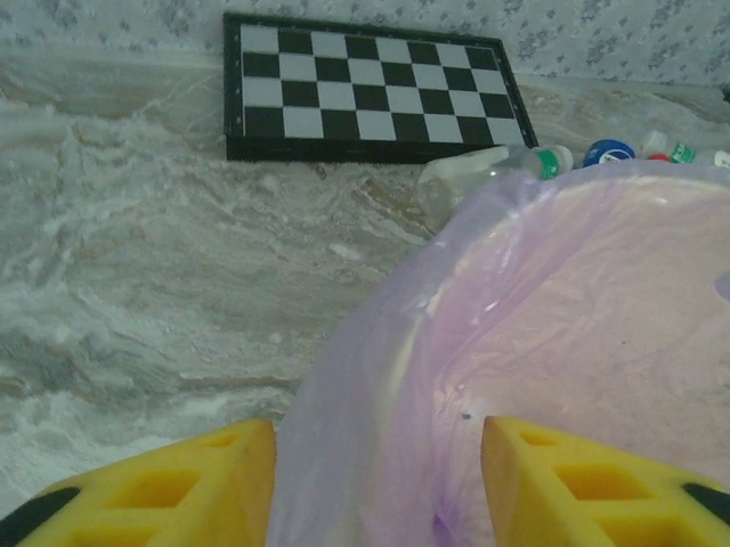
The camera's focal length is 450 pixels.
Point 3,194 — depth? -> 41.3 centimeters
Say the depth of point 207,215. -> 44.7 centimeters
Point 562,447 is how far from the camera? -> 7.4 centimeters
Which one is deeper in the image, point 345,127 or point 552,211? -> Point 345,127
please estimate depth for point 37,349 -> 36.6 centimeters
